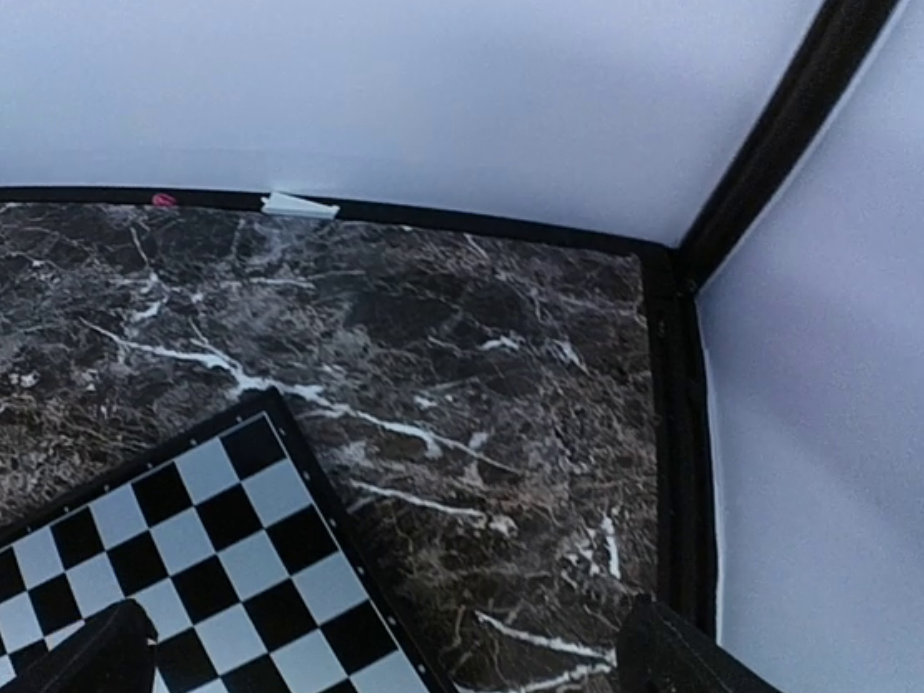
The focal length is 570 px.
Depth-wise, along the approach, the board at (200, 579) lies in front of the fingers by 14.9 centimeters.
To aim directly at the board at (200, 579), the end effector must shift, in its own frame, down.
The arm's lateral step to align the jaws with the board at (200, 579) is 10.5 centimeters left.
